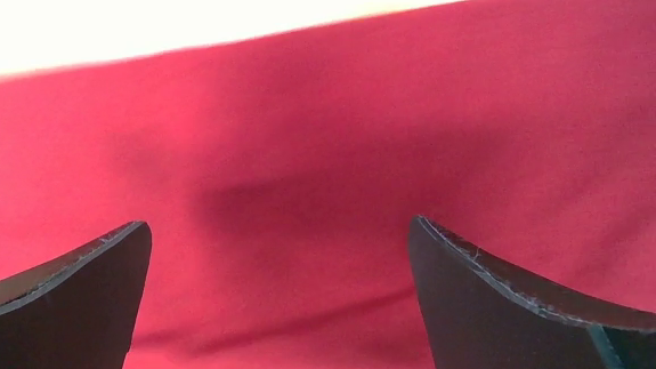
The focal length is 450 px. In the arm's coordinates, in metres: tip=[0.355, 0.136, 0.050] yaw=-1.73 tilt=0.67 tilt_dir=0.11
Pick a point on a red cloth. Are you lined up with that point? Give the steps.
Red cloth: at (280, 160)
Going straight down, the gripper lands at: (293, 207)
Error right in the image ≈ -0.004 m
Error up in the image ≈ 0.018 m
Image right, in the arm's axes = (cos(yaw), sin(yaw)) = (cos(-1.73), sin(-1.73)) = (-0.159, -0.987)
Image up, in the arm's axes = (-sin(yaw), cos(yaw)) = (0.987, -0.159)
Move = error right × image right + error up × image up = -0.004 × (-0.159, -0.987) + 0.018 × (0.987, -0.159) = (0.018, 0.001) m
New position = tip + move = (0.355, 0.136) + (0.018, 0.001) = (0.373, 0.137) m
Distance to move = √(0.018² + 0.001²) = 0.018 m
Lined up (within 0.02 m)? 0.018 < 0.02, so yes
